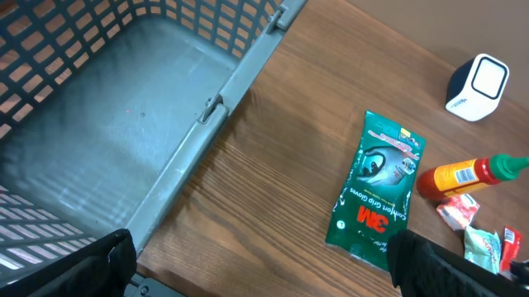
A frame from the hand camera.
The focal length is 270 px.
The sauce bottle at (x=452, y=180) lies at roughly 46.1 cm from the camera.
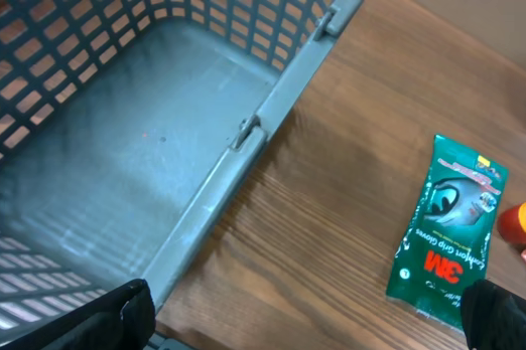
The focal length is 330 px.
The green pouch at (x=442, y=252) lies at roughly 47.2 cm from the camera.
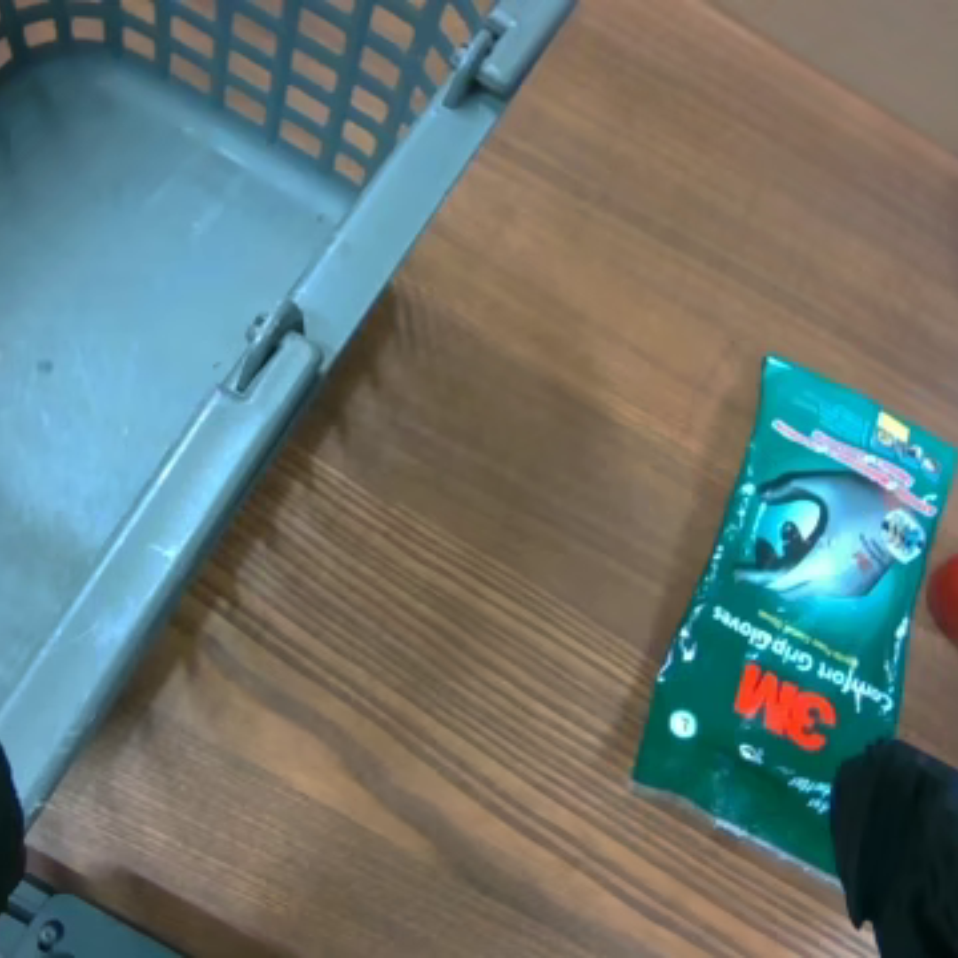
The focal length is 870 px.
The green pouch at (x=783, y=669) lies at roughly 47.2 cm from the camera.
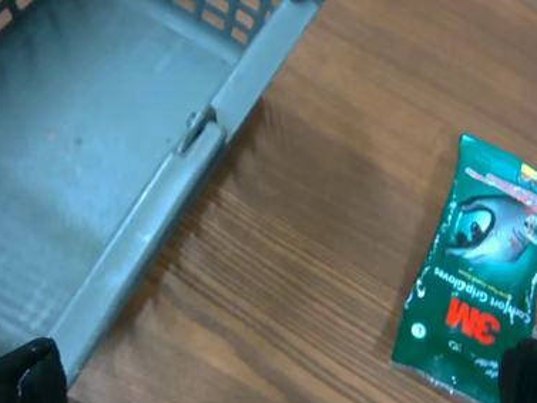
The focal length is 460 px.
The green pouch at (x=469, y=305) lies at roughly 47.3 cm from the camera.
